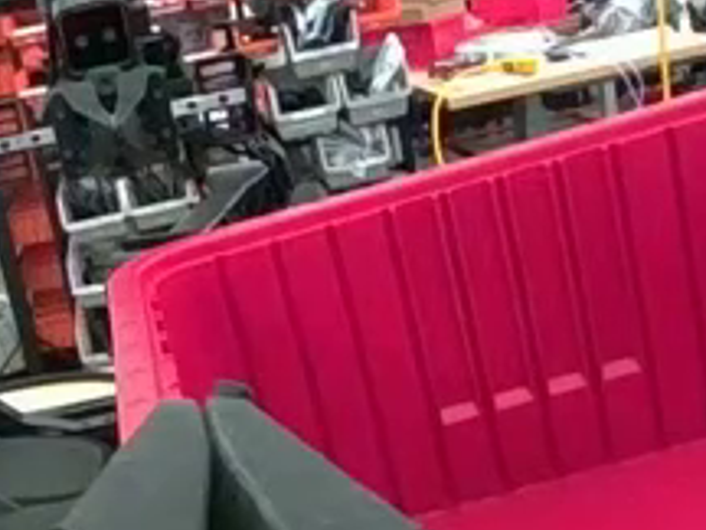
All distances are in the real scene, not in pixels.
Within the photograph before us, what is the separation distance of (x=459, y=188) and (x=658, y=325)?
5.55 inches

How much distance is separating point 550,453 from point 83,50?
382mm

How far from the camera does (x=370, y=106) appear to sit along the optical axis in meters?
2.403

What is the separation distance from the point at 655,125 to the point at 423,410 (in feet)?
0.642

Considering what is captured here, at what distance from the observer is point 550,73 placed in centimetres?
245.9

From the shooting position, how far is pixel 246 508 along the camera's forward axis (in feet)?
0.271

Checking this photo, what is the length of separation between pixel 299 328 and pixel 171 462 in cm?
50.8

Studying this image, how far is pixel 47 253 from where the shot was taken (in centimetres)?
279.8

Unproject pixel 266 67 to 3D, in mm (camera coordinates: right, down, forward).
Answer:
(-197, -437, 2358)

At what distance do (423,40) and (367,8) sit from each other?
1.130 ft

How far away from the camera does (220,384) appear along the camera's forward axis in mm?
582

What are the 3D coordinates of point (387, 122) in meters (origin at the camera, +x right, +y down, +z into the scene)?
(0.063, -0.320, 2.464)

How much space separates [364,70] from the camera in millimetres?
2421

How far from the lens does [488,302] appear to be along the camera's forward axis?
616 mm

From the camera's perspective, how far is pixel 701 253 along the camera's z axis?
638 millimetres

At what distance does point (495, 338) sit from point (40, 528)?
30.4 centimetres

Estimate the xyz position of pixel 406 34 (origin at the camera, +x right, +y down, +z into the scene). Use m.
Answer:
(0.118, -0.573, 2.732)

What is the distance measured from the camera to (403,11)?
267.6 cm
